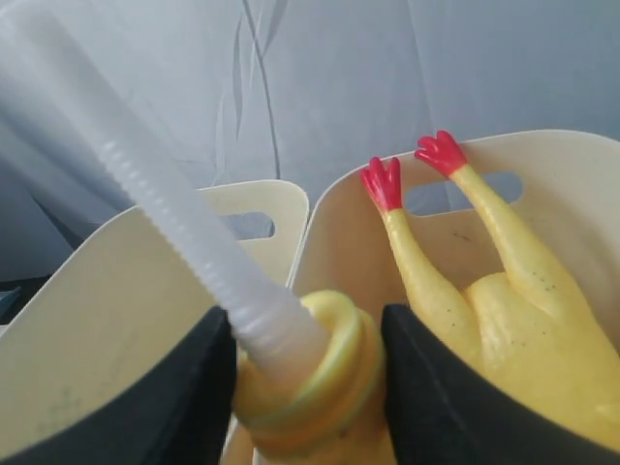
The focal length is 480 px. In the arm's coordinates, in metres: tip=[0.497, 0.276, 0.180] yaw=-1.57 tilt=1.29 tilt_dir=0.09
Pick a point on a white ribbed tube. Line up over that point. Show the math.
White ribbed tube: at (183, 233)
Spot straight below the gripper: (306, 338)
Offset right in the picture ≈ -0.015 m
Offset up in the picture ≈ 0.000 m
Picture right, in the arm's axes = (cos(yaw), sin(yaw)) = (cos(-1.57), sin(-1.57)) = (0.001, -1.000)
Picture up, in the arm's axes = (-sin(yaw), cos(yaw)) = (1.000, 0.001)
Move = offset right × picture right + offset up × picture up = -0.015 × (0.001, -1.000) + 0.000 × (1.000, 0.001) = (0.000, 0.015) m
Goal = tip + move = (0.497, 0.276) + (0.000, 0.015) = (0.497, 0.291) m
Distance to move = √(0.000² + 0.015²) = 0.015 m
Already lined up (within 0.02 m)? 0.015 < 0.02, so yes
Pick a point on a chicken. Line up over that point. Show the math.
Chicken: at (320, 396)
Spot straight below the gripper: (306, 338)
Offset right in the picture ≈ 0.006 m
Offset up in the picture ≈ -0.023 m
Picture right, in the arm's axes = (cos(yaw), sin(yaw)) = (cos(-1.57), sin(-1.57)) = (0.001, -1.000)
Picture up, in the arm's axes = (-sin(yaw), cos(yaw)) = (1.000, 0.001)
Move = offset right × picture right + offset up × picture up = 0.006 × (0.001, -1.000) + (-0.023) × (1.000, 0.001) = (-0.023, -0.006) m
Goal = tip + move = (0.497, 0.276) + (-0.023, -0.006) = (0.474, 0.270) m
Distance to move = √((-0.023)² + (-0.006)²) = 0.024 m
Already lined up (within 0.02 m)? 0.024 ≥ 0.02, so no
